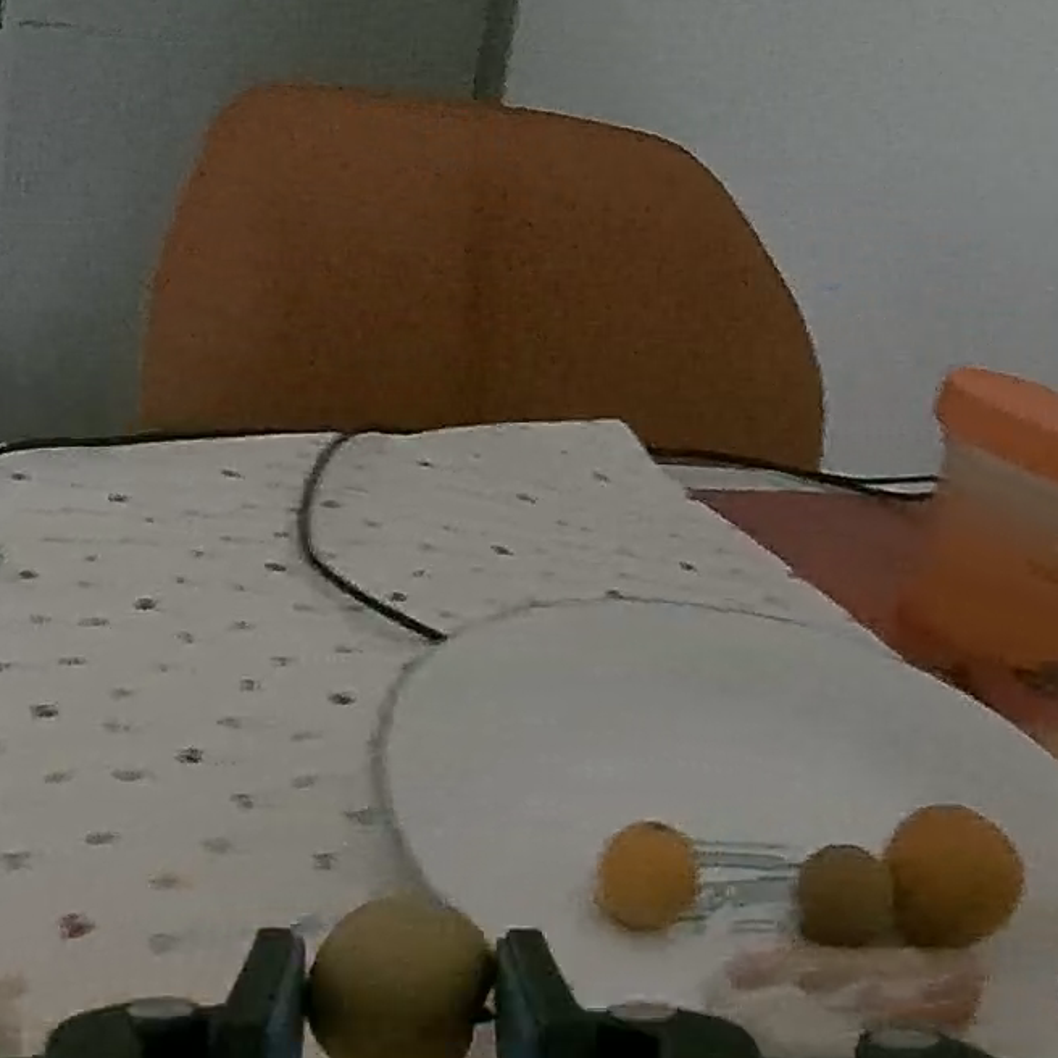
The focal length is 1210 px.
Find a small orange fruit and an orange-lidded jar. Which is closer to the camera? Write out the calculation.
Small orange fruit: at (645, 874), depth ≈ 27.3 cm
Orange-lidded jar: at (1026, 533), depth ≈ 43.1 cm
Comparison: 27.3 < 43.1
Closer to the camera: small orange fruit
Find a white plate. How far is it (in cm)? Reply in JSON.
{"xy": [676, 708], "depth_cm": 34.5}
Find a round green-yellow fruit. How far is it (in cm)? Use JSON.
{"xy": [402, 987], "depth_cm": 13.6}
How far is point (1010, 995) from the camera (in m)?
0.259
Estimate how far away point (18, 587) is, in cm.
38.7
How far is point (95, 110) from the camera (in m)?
1.432
